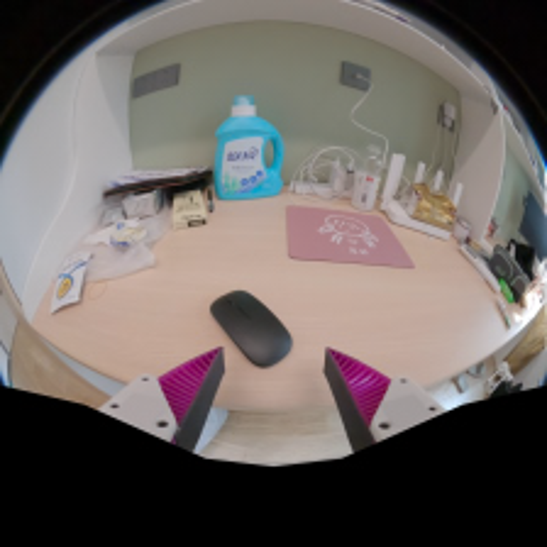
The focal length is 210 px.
Q1. With focus locked on the blue-and-white plastic detergent bottle located at (242, 172), does the black mouse located at (264, 340) sit behind the focus or in front of the focus?
A1. in front of the focus

Q2. Cropping in from just one edge, from which edge, top or bottom, would the blue-and-white plastic detergent bottle located at (242, 172) survive longer than the black mouse located at (264, 340)?
A2. bottom

